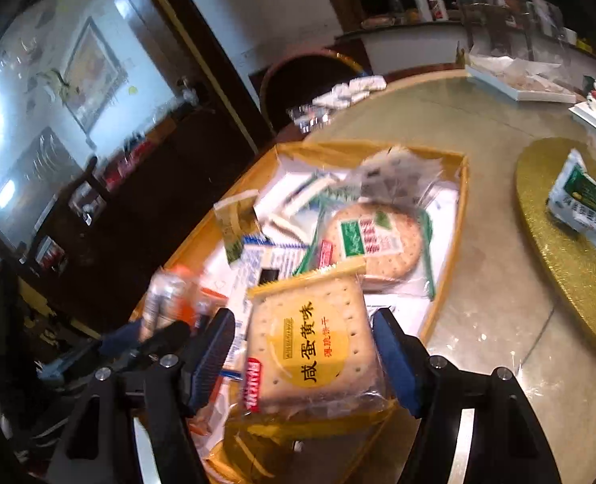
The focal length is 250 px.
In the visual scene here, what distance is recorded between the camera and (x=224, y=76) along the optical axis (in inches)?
46.51

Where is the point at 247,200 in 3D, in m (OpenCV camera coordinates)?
(-0.050, -0.041, 0.236)

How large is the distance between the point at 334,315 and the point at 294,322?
2.1 cm

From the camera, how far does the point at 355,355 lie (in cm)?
9.9

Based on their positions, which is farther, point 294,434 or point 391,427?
point 391,427

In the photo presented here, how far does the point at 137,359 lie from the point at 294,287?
10.1 cm

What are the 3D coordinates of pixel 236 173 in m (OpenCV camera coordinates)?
(-0.337, -0.379, 1.292)

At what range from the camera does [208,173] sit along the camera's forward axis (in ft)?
3.685

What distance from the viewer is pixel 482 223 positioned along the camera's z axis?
0.638 ft

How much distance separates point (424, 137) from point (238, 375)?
0.376 m

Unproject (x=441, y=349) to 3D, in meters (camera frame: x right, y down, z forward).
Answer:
(0.108, 0.080, 0.150)

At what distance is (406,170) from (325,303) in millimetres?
106

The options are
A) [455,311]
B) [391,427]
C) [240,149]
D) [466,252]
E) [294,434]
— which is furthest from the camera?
[240,149]

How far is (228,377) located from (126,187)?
35.80 inches

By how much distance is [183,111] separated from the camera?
3.220ft

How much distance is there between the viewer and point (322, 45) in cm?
108.8

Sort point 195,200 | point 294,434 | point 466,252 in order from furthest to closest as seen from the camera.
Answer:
point 195,200 → point 466,252 → point 294,434

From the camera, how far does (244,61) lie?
4.219 ft

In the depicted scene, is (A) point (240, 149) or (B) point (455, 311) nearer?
(B) point (455, 311)

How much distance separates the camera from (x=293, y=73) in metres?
1.270

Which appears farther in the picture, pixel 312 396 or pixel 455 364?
pixel 455 364

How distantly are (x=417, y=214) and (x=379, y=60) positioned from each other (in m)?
1.385

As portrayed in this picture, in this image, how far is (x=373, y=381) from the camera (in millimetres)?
89
